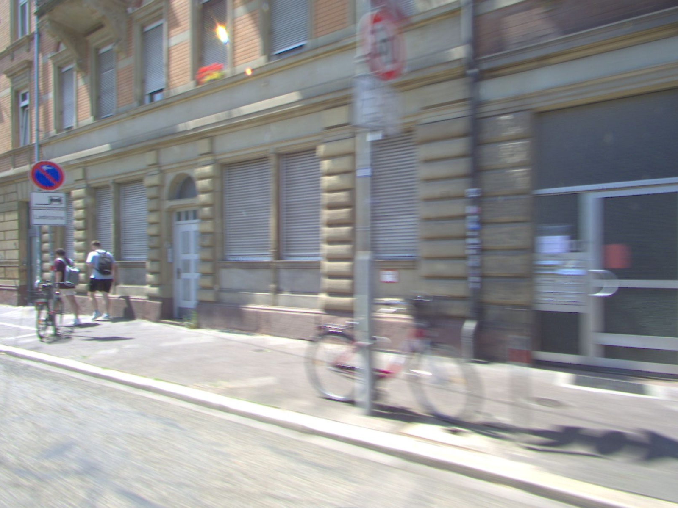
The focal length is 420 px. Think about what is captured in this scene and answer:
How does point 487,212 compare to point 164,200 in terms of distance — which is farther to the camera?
point 164,200

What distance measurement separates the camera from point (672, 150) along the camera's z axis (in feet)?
15.9

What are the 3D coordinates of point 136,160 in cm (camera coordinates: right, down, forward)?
(-501, -223, 1041)

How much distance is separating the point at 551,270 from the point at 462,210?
55.6 inches

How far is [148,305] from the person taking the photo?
9912 mm

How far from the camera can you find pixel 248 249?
341 inches

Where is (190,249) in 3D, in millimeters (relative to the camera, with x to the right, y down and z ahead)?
(-3461, -89, 9757)

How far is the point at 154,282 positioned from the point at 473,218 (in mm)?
7476

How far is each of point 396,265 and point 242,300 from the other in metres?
3.46

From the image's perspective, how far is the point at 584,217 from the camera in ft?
17.3

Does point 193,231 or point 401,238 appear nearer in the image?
point 401,238

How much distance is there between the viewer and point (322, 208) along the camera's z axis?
7421 mm

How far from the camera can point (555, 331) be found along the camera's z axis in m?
5.53

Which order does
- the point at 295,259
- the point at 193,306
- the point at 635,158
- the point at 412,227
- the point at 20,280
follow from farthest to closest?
1. the point at 20,280
2. the point at 193,306
3. the point at 295,259
4. the point at 412,227
5. the point at 635,158

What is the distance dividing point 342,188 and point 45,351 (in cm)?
555

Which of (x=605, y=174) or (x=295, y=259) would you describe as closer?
(x=605, y=174)

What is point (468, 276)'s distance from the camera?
19.3 feet

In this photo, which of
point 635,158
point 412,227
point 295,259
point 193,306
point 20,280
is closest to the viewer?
point 635,158

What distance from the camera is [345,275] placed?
23.0ft

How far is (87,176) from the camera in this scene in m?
11.6

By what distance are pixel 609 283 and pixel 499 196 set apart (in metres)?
1.73

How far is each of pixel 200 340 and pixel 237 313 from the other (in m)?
0.93

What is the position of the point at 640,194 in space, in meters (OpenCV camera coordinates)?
(3.68, -0.69, 5.05)
